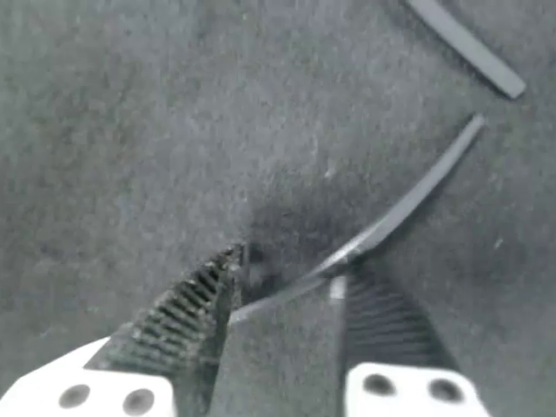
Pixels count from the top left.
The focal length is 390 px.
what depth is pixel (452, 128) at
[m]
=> Roughly 0.11 m.
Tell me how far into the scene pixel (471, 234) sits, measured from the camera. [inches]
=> It's roughly 5 in from the lens.
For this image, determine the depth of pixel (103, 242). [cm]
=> Roughly 13 cm.
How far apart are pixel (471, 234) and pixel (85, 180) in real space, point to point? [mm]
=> approx 118 mm
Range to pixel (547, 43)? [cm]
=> I'd estimate 10 cm.
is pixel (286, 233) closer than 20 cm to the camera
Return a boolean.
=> True
